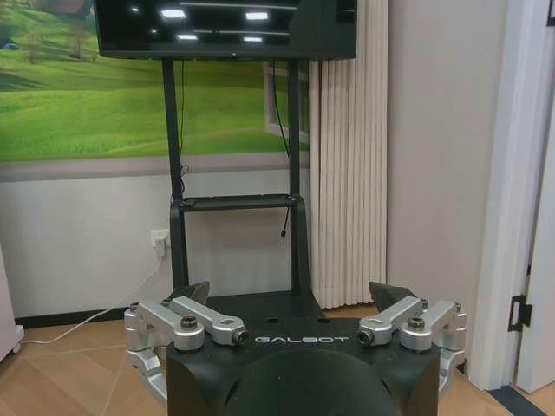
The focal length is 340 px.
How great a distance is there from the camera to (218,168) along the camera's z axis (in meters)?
1.581

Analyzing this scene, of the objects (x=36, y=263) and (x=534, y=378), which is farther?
(x=36, y=263)

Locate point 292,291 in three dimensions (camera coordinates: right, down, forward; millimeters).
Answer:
(93, 392, 1644)

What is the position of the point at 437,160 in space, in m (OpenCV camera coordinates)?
(0.624, -0.191, 1.283)

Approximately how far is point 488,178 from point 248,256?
1.077 metres

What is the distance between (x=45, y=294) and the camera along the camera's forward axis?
1569 millimetres

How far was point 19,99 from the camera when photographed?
1374 millimetres

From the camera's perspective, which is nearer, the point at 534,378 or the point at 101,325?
the point at 534,378

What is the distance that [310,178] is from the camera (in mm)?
1638

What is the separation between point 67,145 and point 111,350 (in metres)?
0.894

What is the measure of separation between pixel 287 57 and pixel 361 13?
16.36 inches

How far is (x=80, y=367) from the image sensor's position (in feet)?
4.325

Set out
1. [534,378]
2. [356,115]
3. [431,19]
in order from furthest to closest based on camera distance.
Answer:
[356,115] > [431,19] > [534,378]

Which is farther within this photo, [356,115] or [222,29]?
[356,115]

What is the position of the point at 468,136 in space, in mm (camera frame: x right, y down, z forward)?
(652, -249, 1124)

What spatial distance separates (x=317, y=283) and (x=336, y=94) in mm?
878

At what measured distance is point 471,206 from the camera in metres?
1.138

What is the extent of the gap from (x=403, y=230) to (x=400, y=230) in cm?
2.4

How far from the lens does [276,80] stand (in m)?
1.545

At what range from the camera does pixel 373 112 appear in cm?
151.1

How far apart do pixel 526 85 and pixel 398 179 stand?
655 mm

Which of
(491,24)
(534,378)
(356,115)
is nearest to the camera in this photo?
(491,24)

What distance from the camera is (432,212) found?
1335mm
